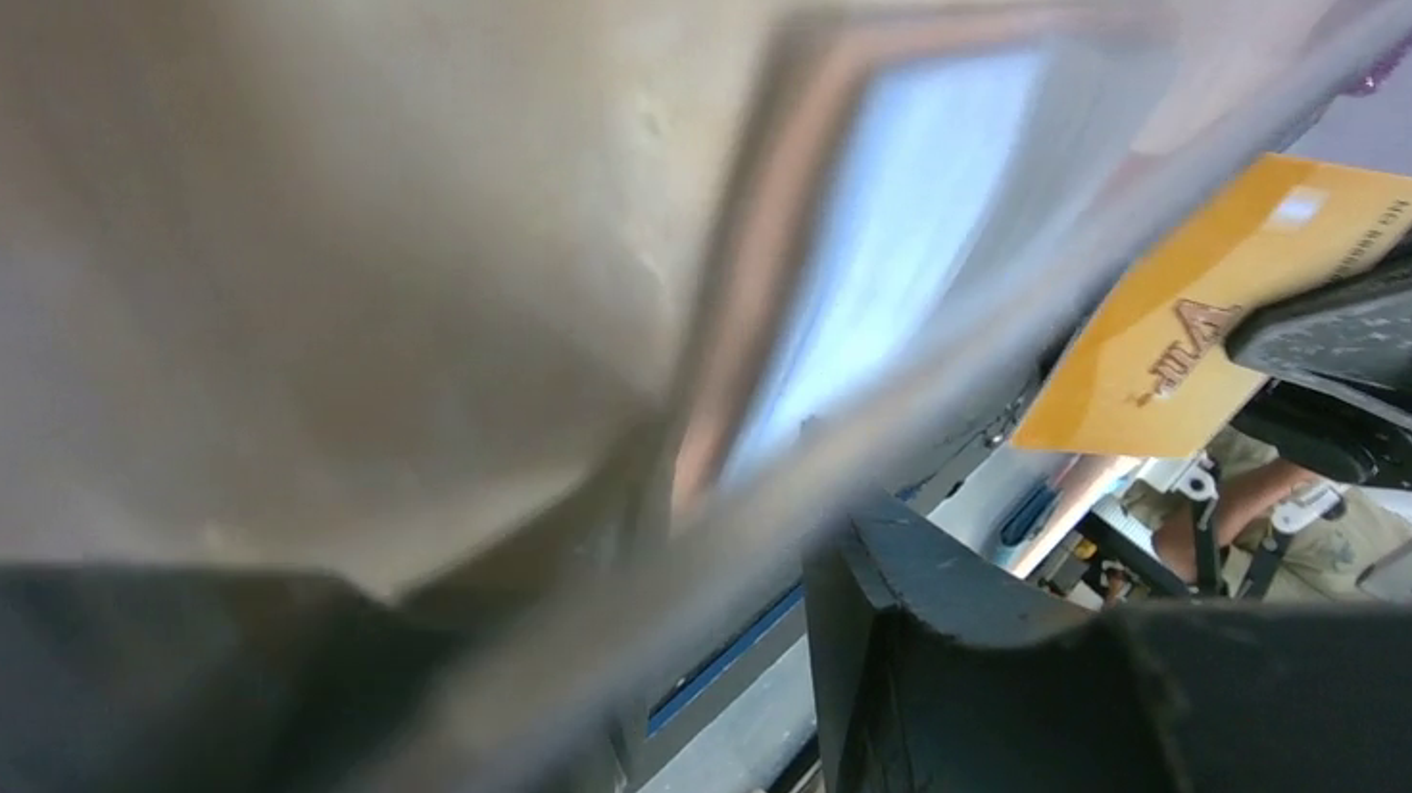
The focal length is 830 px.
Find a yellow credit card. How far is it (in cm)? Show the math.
Pixel: (1145, 390)
Endpoints: (1078, 452), (1346, 167)
Size in the image = √((1346 - 1078)² + (452 - 167)²) = 391 px
True size ≈ 8.4 cm
Depth = focal length · true size / size in the image = 830 · 8.4 / 391 = 17.8 cm
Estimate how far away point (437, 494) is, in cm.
11.4
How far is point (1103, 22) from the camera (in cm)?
17.5
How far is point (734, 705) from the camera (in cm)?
32.8
